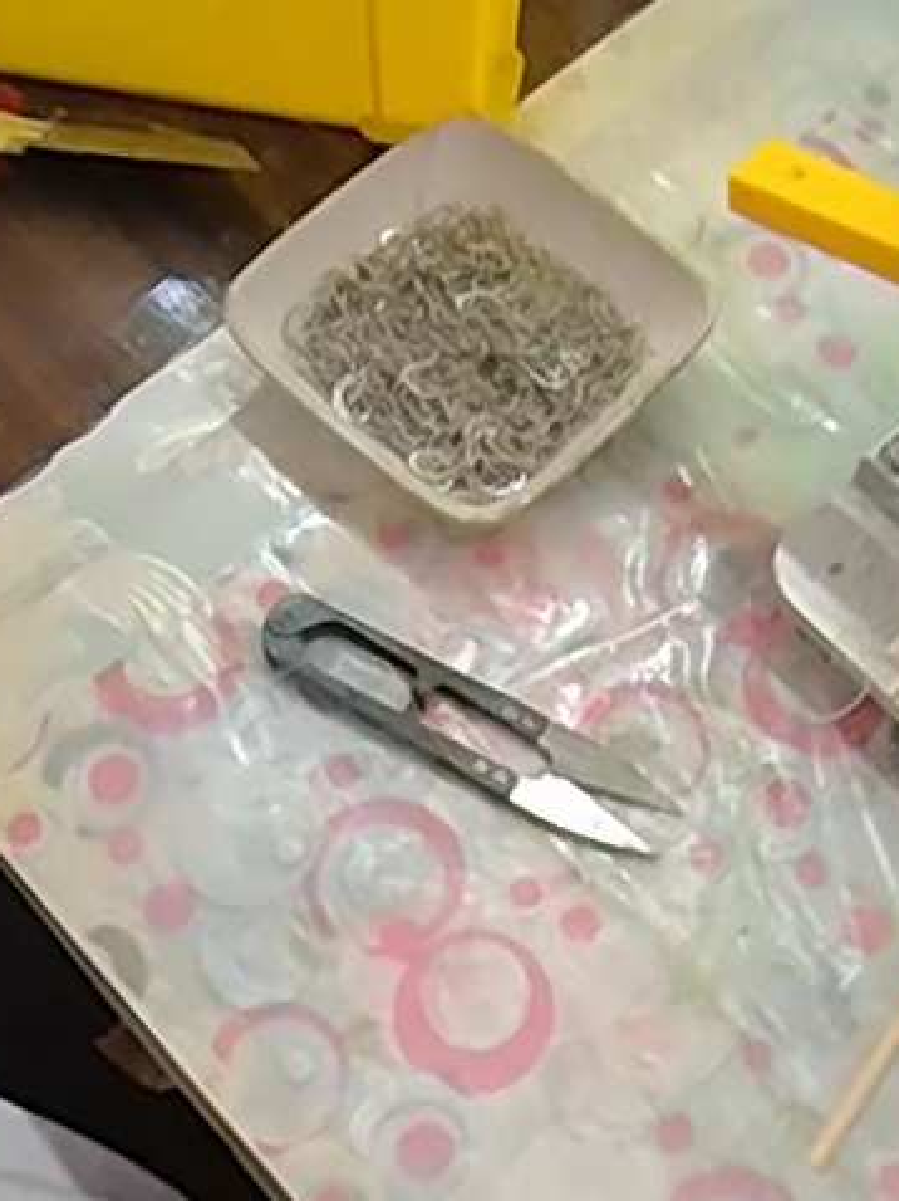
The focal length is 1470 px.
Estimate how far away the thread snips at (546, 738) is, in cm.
34.0
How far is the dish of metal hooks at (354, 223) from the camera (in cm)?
37.7
